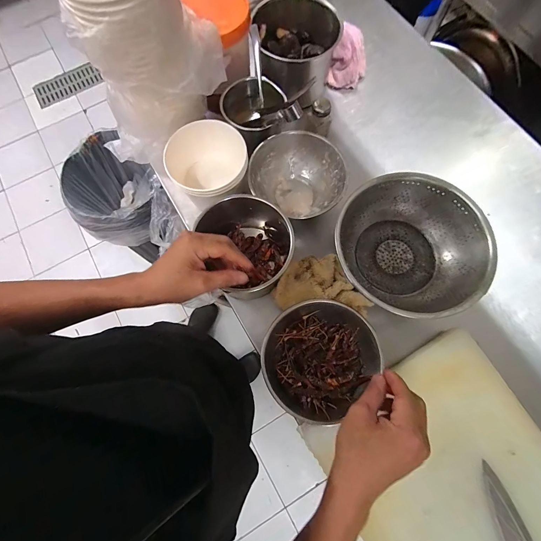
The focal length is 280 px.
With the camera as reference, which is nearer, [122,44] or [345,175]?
[122,44]

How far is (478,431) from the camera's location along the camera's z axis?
40.8 cm

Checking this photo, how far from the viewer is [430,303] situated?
443 millimetres

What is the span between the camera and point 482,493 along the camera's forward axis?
38.5 centimetres

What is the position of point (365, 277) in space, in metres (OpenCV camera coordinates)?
(0.161, 0.013, 0.476)

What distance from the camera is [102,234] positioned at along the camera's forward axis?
0.927m

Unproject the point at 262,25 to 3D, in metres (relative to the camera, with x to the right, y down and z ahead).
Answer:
(-0.017, -0.483, 0.559)

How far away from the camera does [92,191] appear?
3.389 ft

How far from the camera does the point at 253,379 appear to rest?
4.136 feet

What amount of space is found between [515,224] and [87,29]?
0.740 meters

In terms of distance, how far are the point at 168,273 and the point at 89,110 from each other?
1940 mm

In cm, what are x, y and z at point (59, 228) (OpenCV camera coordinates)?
(-119.9, -23.7, 155.5)

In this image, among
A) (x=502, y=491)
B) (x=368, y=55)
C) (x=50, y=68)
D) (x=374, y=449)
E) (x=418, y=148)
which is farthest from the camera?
(x=50, y=68)

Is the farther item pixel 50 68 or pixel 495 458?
pixel 50 68

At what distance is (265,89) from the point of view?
58.8 centimetres

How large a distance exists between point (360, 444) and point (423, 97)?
70.5 cm

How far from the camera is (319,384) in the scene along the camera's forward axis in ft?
1.339

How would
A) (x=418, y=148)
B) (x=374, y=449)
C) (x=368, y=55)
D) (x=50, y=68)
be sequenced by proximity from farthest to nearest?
1. (x=50, y=68)
2. (x=368, y=55)
3. (x=418, y=148)
4. (x=374, y=449)

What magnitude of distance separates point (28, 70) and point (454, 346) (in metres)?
2.836

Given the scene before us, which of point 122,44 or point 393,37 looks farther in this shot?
point 393,37

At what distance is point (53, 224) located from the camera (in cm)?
153.6

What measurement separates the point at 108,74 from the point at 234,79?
0.233 m

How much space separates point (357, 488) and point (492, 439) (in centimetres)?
27.8
